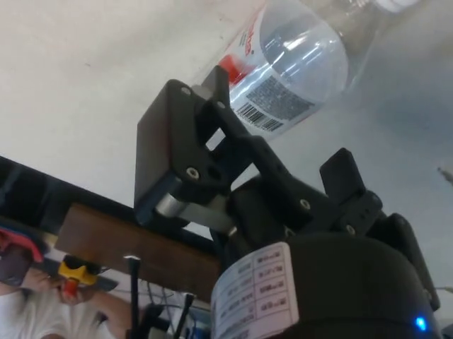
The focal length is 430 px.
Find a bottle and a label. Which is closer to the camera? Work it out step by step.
Bottle: pixel (301, 52), depth ~ 22.4 cm
Label: pixel (265, 104), depth ~ 25.1 cm
Comparison: 22.4 < 25.1
Answer: bottle
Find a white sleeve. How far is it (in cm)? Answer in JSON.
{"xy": [11, 303], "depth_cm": 169.6}
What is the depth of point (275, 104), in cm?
24.9
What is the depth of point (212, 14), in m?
0.284
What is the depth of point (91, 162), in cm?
52.1
